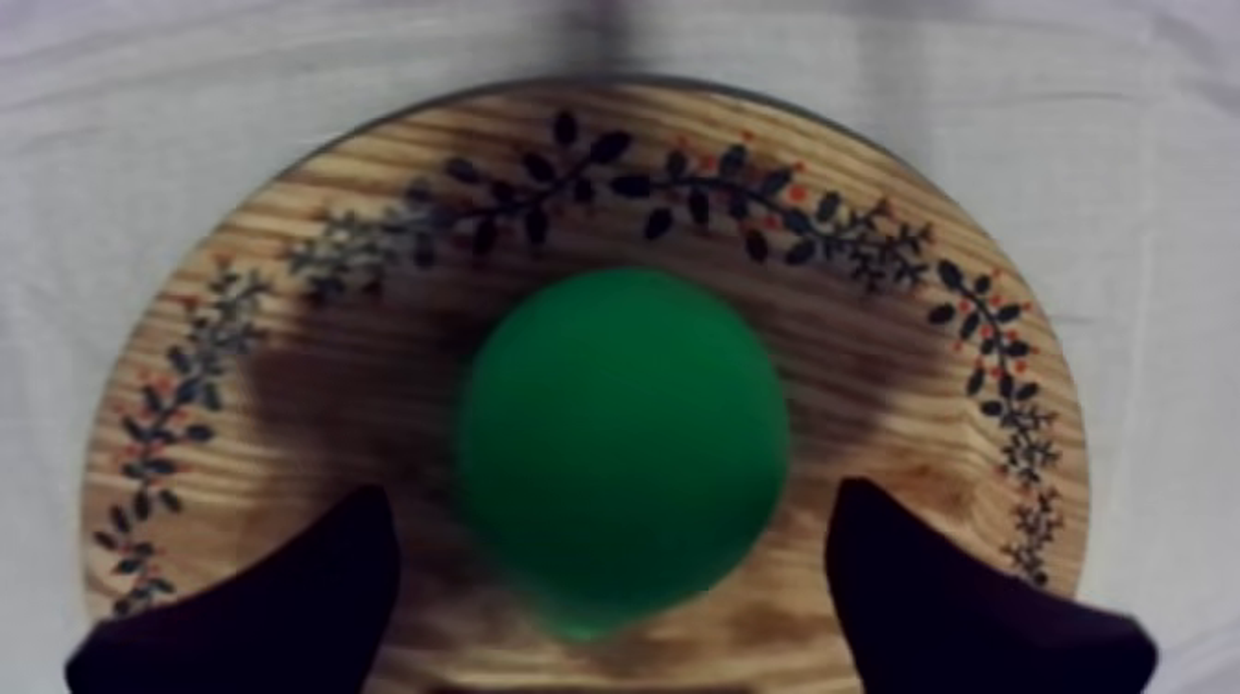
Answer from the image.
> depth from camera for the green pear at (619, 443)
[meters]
0.11
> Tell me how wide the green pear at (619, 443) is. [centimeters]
6
